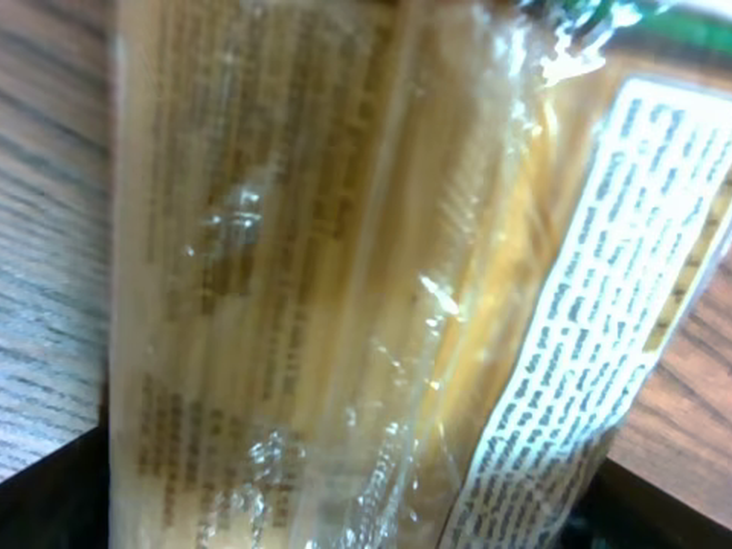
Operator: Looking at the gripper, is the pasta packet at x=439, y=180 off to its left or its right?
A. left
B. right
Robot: B
